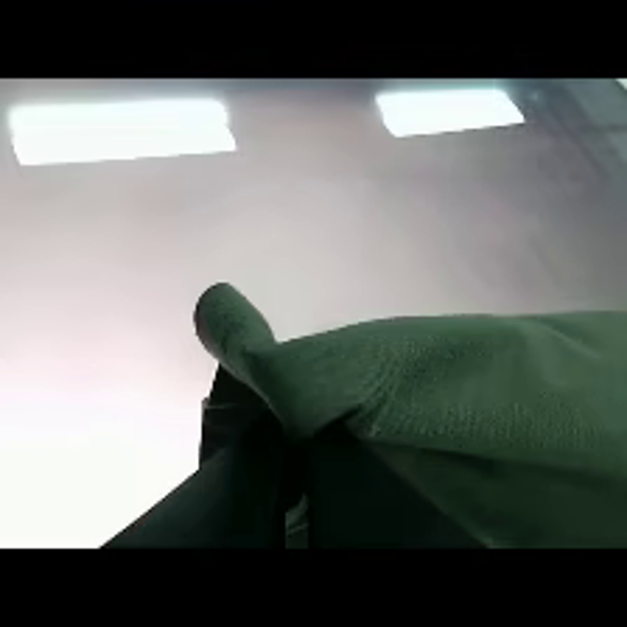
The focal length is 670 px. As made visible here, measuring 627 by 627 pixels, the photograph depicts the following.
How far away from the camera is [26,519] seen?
0.51 metres

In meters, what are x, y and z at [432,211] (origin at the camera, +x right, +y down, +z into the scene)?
(0.173, -0.140, 0.832)

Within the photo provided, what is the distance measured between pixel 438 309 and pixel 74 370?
393 mm

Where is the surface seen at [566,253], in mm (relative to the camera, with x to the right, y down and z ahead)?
(354, -92, 867)

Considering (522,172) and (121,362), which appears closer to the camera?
(121,362)

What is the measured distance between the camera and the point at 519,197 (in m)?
0.90

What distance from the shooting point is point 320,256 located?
28.91 inches

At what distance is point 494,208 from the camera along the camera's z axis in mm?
869

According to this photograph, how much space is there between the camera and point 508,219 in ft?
2.84

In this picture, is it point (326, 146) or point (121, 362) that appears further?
point (326, 146)

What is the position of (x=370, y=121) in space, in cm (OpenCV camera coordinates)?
(10.3, -26.5, 87.8)

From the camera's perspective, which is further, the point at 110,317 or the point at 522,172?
the point at 522,172

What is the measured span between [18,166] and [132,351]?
23.3cm

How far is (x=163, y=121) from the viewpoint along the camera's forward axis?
763 millimetres

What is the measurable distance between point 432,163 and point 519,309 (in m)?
0.23

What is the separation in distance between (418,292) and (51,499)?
1.431 ft

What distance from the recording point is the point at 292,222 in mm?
747

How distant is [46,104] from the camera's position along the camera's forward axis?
2.364 ft

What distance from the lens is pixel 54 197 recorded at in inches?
26.19

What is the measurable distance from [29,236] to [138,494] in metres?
0.27

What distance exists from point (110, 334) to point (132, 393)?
0.201 ft
